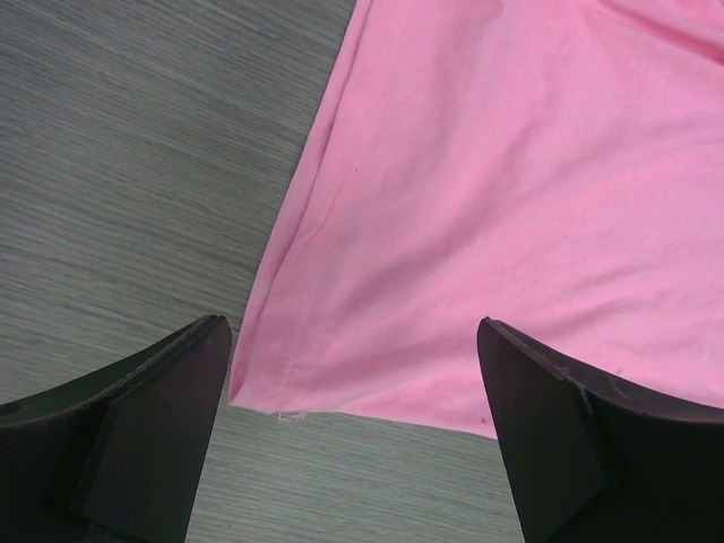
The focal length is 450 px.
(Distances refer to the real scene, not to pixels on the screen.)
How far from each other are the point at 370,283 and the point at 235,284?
6.6cm

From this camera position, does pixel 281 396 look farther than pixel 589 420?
Yes

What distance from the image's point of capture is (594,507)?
0.254ft

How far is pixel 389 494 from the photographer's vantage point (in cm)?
24.2

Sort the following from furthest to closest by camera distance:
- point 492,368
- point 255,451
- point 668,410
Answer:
point 255,451 → point 492,368 → point 668,410

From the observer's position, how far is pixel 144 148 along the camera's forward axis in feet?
0.655

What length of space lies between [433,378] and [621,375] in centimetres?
12.2

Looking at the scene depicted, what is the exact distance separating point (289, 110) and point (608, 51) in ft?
0.600

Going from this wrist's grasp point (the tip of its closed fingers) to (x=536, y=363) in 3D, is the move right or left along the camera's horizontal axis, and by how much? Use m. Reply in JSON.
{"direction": "right", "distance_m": 0.043}

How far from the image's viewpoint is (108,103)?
195 mm

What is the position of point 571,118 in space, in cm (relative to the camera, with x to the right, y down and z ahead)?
(11.6, -8.7, 24.6)

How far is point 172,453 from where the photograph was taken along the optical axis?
104 mm

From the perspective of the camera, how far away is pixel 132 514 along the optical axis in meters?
0.086

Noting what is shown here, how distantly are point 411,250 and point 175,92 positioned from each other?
134mm

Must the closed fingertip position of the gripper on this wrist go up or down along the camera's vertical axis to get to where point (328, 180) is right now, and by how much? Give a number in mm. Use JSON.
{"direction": "up", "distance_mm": 64}

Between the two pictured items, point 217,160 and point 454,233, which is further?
point 454,233

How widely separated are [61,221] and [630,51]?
1.013 feet

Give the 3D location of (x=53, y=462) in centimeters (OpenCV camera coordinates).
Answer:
(-4.5, 2.7, 6.4)

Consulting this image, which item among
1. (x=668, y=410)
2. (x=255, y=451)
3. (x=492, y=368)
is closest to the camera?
(x=668, y=410)

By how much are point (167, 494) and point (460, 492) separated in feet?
0.639

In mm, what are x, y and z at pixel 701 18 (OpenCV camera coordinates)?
(194, -146, 252)

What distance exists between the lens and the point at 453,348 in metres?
0.241

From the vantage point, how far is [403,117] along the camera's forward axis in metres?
0.225

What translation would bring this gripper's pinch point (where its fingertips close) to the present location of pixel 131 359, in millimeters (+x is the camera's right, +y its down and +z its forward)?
(-50, 1, -47)

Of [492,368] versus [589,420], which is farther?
[492,368]

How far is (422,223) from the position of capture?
0.231m

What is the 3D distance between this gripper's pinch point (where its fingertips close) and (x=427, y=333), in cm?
9.6
